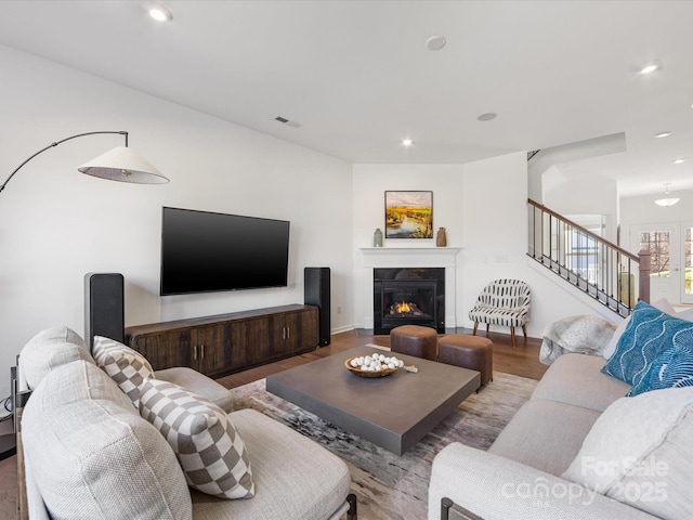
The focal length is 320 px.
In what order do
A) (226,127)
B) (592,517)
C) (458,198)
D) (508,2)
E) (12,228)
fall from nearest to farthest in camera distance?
1. (592,517)
2. (508,2)
3. (12,228)
4. (226,127)
5. (458,198)

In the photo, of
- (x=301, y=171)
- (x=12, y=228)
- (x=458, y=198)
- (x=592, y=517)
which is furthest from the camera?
(x=458, y=198)

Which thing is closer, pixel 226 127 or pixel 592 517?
pixel 592 517

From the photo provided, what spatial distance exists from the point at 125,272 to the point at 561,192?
8.04 metres

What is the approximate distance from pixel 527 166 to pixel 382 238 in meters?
2.57

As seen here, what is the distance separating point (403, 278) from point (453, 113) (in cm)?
263

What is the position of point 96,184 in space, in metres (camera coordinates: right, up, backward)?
(-2.25, 0.68, -2.88)

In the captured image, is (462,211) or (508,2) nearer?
(508,2)

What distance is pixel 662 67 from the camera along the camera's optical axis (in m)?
2.67

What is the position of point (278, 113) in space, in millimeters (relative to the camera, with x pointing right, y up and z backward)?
(-751, 1628, -3541)

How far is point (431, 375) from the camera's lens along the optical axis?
2246mm

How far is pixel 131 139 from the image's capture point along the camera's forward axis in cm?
305

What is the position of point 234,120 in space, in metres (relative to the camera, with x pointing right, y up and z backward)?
(-1.31, 1.63, -3.74)

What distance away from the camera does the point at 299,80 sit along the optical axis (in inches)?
113

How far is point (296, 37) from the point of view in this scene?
91.3 inches

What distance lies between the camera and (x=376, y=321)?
519 centimetres

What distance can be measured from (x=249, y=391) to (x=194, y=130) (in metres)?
2.78

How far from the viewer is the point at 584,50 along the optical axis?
2445 millimetres

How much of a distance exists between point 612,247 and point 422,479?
4.36m

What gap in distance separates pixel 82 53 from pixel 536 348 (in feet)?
18.3

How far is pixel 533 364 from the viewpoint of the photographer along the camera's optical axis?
3506mm

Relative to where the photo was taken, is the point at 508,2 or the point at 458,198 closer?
the point at 508,2

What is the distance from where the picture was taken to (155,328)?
9.53ft
